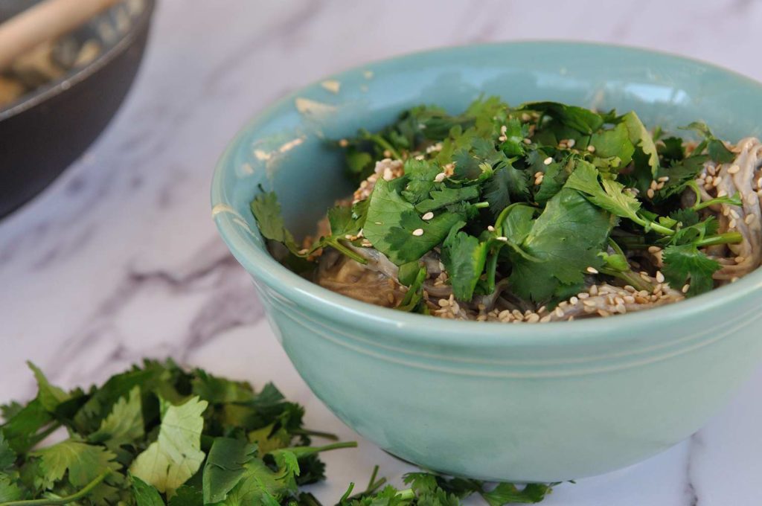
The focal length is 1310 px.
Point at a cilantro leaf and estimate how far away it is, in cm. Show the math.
Location: (561, 247)
Endpoints: (524, 297), (591, 204)
Span in the image = sqrt((591 - 524)^2 + (297 - 204)^2) = 115 px
Actual span ≈ 2.8 cm
Distance = focal length * actual span / span in the image = 1310 * 2.8 / 115 = 31.9 cm
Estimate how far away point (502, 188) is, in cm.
33.4
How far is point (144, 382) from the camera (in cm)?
39.6
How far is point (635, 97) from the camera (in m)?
0.403
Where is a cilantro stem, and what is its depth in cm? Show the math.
Location: (627, 278)
Endpoints: (598, 267), (653, 288)
Span in the image = sqrt((653 - 598)^2 + (288 - 267)^2) = 59 px
Actual span ≈ 1.5 cm
Distance = focal length * actual span / span in the image = 1310 * 1.5 / 59 = 33.3 cm
